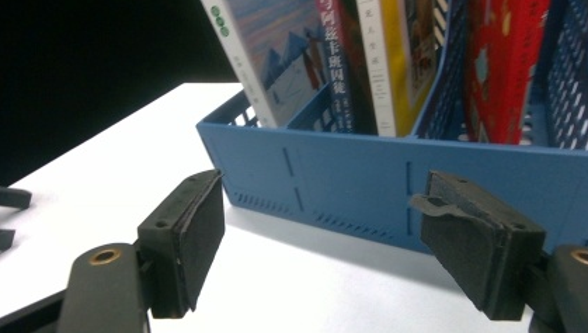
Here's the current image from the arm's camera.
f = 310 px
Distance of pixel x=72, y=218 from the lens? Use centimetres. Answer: 34.0 centimetres.
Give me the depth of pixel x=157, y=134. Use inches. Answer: 18.8 inches.
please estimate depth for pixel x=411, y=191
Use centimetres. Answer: 18.1 centimetres.
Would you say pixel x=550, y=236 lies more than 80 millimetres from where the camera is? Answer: Yes.
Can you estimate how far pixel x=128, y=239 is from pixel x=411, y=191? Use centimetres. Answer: 26.0 centimetres.
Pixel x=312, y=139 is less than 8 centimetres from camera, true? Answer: No.
